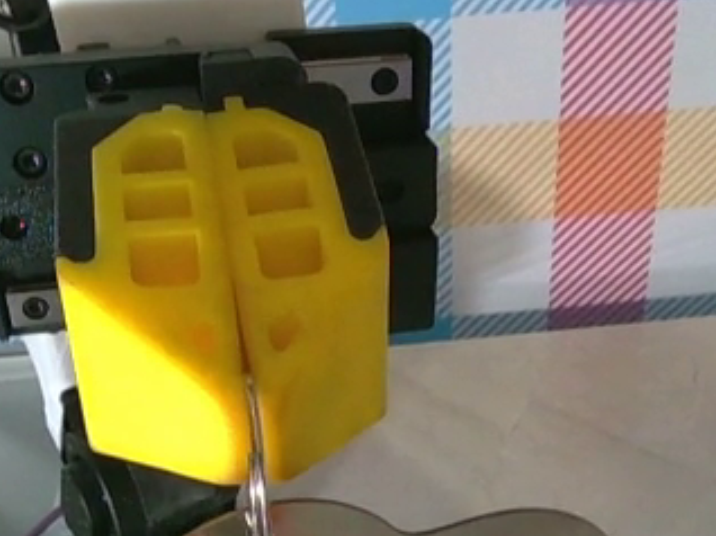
Prompt: What's the distance to the point at (570, 70) from the camera position (cm)?
Response: ~70.5 cm

Prompt: Do you think the point at (543, 395) or the point at (332, 91) is closer to the camera?
Response: the point at (332, 91)

Prompt: The point at (251, 131) or the point at (669, 307): which one is farther away from the camera?
Response: the point at (669, 307)

Prompt: From where this photo was taken, how far away is the point at (1, 329) (cm)?
Response: ~19.2 cm

Prompt: Compute the depth of the point at (451, 111) in camera coordinates. I need it in cm.
Response: ~70.9 cm

Prompt: How far does the point at (1, 329) sit from the point at (251, 131) (cm)?
Response: ~8.4 cm

